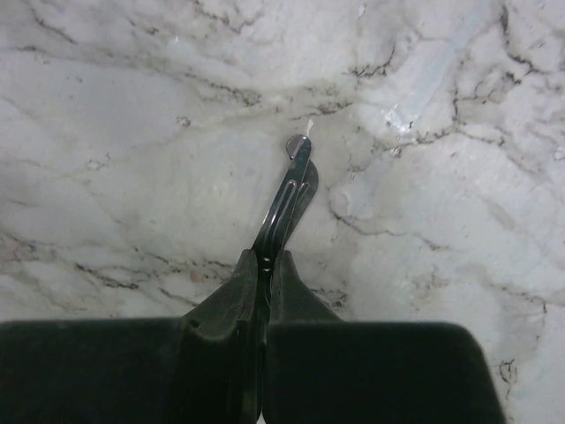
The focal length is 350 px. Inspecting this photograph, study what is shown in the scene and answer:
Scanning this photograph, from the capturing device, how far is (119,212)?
15.2 cm

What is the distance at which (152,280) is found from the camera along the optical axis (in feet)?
0.524

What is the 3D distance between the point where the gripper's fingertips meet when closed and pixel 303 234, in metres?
0.018

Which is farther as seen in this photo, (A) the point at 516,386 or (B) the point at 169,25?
(A) the point at 516,386

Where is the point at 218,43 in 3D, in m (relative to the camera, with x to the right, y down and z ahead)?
(-0.026, -0.066, 0.133)

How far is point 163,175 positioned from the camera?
147 millimetres

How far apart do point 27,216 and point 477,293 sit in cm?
20.5

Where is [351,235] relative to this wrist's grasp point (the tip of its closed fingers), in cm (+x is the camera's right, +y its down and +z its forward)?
(3.5, -1.0, 0.1)

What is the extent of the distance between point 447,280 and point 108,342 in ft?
0.495

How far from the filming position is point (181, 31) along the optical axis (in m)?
0.133

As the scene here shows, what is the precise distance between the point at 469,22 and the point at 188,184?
12.6 centimetres

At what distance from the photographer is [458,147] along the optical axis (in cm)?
13.9

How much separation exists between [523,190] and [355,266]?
0.250ft

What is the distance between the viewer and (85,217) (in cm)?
15.3

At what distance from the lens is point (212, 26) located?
0.432 feet

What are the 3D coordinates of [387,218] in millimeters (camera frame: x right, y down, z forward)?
(44, 2, 147)

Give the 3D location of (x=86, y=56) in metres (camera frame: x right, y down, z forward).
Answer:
(-0.079, -0.063, 0.136)

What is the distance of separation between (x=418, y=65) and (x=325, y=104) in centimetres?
3.8

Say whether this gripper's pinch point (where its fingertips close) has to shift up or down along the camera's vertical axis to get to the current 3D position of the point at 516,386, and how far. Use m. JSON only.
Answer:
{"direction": "down", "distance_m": 0.064}

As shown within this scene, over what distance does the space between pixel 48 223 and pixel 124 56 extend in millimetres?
82

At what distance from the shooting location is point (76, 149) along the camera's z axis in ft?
0.479

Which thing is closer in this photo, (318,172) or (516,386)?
(318,172)

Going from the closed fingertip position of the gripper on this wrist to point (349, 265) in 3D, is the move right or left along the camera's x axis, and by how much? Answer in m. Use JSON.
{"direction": "right", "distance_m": 0.035}

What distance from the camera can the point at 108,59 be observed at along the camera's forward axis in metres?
0.136
